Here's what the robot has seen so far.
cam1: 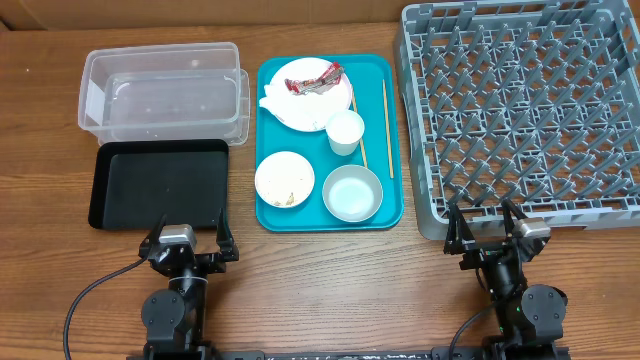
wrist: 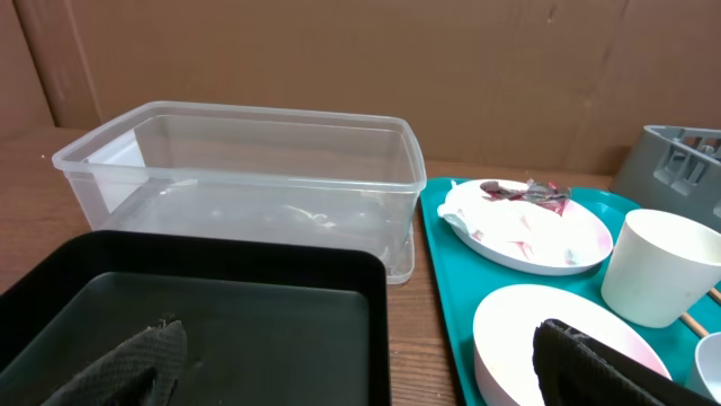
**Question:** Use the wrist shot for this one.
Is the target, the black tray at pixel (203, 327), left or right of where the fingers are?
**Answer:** left

